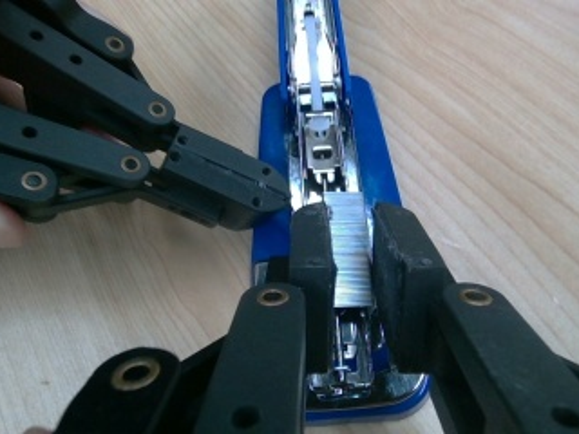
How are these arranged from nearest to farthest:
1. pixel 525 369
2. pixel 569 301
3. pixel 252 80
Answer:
pixel 525 369, pixel 569 301, pixel 252 80

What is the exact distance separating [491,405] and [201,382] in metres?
0.043

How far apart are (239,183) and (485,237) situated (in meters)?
0.093

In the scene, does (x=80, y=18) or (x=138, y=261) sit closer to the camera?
(x=80, y=18)

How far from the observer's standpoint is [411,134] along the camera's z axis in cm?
16.5

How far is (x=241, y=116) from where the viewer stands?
0.181m

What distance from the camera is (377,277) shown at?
3.52 inches

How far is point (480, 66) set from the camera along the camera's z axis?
0.177 metres

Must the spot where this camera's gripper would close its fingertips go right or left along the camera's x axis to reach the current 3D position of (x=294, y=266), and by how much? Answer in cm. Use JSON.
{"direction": "left", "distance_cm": 1.7}

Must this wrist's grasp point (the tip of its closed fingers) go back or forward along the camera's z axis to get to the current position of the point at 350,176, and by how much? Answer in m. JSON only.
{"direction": "forward", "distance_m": 0.019}

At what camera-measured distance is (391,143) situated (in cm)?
16.4

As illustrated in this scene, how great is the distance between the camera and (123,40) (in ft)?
0.388

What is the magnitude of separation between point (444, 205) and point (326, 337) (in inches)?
3.78

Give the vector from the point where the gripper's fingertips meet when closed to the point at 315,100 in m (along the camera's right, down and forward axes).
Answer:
(-0.008, -0.050, 0.030)

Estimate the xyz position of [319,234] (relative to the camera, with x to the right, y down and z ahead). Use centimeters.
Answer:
(0.7, 0.4, 8.3)

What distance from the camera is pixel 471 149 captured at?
0.158m

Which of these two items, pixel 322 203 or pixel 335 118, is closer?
pixel 322 203

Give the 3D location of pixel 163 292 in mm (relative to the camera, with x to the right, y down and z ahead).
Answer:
(-46, 28, 149)

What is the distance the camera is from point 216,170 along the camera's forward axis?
0.118m

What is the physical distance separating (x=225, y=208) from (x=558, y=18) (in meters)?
0.189

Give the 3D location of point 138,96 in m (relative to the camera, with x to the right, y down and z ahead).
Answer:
(-0.043, -0.034, 0.115)

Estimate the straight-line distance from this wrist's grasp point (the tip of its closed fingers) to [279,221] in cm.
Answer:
3.1

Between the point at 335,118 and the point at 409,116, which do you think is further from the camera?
the point at 409,116

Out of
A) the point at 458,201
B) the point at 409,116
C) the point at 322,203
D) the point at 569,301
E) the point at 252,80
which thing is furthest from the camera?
the point at 252,80

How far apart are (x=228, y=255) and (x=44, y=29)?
3.48 inches

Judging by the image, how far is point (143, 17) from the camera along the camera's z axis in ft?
0.720

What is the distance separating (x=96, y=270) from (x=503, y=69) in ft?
0.641
